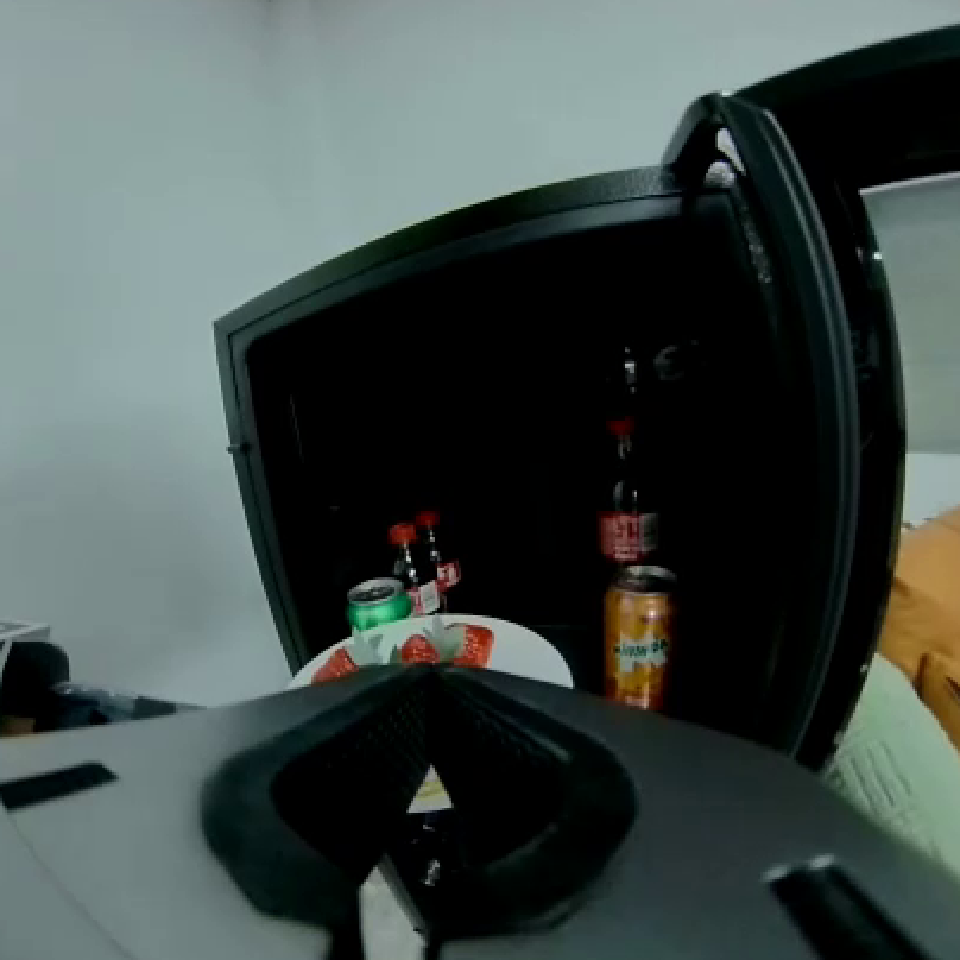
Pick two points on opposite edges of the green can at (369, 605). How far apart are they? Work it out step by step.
Real span: about 5.9 cm
Edges: (347, 615), (408, 590)
Span in pixels = sqrt((408 - 347)^2 + (615 - 590)^2) = 66 px
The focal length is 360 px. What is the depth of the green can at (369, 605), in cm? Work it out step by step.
Distance = focal length * real span / span in pixels = 360 * 5.9 / 66 = 32.2 cm
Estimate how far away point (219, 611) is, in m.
0.50
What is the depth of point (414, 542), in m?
0.38
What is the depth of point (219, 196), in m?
0.46
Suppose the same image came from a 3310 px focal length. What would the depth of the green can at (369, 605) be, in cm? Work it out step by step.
Distance = focal length * real span / span in pixels = 3310 * 5.9 / 66 = 295.9 cm
